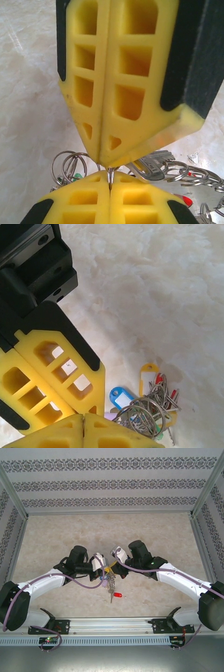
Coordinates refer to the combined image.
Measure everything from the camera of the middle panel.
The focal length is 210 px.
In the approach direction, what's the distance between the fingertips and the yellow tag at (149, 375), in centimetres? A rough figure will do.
The forward offset of the yellow tag at (149, 375) from the gripper's fingertips along the tool axis is 15 cm.

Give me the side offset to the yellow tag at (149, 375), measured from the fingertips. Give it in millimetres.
Centering the tool tip on the yellow tag at (149, 375) calls for a sideways translation of 80 mm to the right.

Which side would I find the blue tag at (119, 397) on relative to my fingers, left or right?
Compared with the jaws, the blue tag at (119, 397) is off to the right.

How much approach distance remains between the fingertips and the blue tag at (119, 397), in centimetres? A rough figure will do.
The fingertips would draw level with the blue tag at (119, 397) after a forward move of 13 cm.

